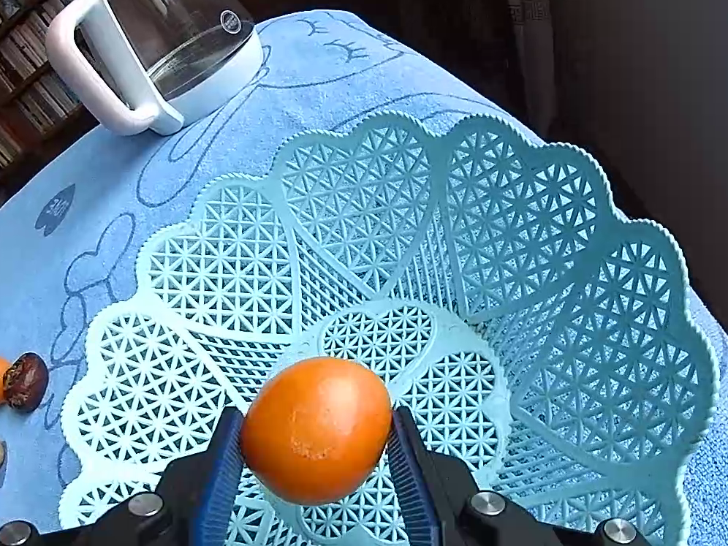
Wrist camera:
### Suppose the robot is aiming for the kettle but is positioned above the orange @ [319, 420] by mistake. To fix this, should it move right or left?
left

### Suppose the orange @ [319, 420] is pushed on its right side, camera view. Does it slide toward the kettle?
yes

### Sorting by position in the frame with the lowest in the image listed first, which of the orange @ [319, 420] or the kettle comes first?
the orange

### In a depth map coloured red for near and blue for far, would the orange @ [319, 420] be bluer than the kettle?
no

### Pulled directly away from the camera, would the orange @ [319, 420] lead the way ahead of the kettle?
no

